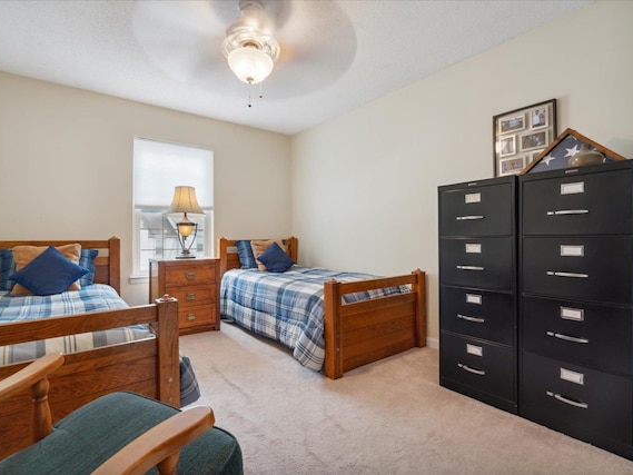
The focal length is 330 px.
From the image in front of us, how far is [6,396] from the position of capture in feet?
2.87

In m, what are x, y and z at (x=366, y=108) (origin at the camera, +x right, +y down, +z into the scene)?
(0.54, -1.40, 3.61)

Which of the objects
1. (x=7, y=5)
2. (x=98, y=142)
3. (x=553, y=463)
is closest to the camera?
(x=553, y=463)

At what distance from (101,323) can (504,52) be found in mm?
3147

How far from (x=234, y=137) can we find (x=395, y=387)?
11.2ft

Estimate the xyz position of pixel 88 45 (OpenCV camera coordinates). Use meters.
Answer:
(-1.70, -1.43, 2.39)

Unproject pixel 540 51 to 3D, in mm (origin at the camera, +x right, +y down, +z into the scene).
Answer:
(1547, -1289, 2357)

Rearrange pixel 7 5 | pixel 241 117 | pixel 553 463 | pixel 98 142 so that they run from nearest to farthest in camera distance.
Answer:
1. pixel 553 463
2. pixel 7 5
3. pixel 98 142
4. pixel 241 117

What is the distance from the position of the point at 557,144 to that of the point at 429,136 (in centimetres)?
111

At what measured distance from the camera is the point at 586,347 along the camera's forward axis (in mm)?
1631

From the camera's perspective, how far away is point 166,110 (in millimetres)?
3663

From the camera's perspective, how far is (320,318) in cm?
238

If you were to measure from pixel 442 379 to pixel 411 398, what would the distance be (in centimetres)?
31

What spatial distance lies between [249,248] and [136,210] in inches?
52.5

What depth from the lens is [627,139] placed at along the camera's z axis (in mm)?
2001

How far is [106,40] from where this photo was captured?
7.67ft

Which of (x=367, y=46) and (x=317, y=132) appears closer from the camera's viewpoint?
(x=367, y=46)

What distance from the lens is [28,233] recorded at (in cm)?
289

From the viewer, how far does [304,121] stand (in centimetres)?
416

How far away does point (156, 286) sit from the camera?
3.24 m

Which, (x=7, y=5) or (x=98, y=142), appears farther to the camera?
(x=98, y=142)

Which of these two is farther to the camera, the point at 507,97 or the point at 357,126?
the point at 357,126

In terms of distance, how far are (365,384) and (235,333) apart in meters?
1.62
